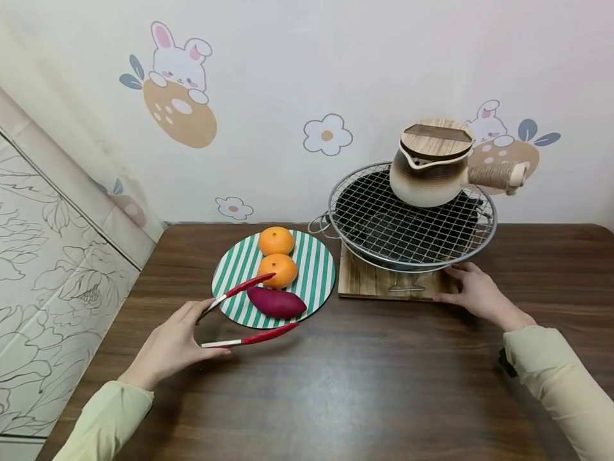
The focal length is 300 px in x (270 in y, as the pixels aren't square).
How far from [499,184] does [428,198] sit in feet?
0.309

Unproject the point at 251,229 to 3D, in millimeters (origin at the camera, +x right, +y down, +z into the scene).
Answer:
(-132, -2, 713)

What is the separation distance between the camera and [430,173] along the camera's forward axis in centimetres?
42.1

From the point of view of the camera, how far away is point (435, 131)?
40.8 centimetres

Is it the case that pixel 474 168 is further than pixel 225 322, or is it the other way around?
pixel 225 322

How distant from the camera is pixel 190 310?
1.535 feet

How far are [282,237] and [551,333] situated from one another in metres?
0.464

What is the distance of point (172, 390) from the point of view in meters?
0.487

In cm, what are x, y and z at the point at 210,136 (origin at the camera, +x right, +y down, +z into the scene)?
(-16.8, -18.2, 52.6)

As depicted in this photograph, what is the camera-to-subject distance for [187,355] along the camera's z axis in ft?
1.425

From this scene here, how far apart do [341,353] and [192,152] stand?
58.7 cm

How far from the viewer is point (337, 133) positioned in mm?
526

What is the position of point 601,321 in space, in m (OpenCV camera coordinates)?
(0.493, 0.169, 0.480)

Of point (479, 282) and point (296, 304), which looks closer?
point (479, 282)

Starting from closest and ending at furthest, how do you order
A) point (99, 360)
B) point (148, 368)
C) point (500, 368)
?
point (148, 368) < point (500, 368) < point (99, 360)

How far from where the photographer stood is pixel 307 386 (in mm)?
472

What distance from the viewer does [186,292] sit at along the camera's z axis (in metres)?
0.615

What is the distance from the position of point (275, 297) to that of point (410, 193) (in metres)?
0.301

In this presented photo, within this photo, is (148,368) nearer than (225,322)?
Yes

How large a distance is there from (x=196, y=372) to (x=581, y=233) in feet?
2.619

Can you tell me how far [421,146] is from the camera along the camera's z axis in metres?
0.405

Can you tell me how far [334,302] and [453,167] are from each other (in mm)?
328

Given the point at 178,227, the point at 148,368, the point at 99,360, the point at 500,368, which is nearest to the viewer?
the point at 148,368
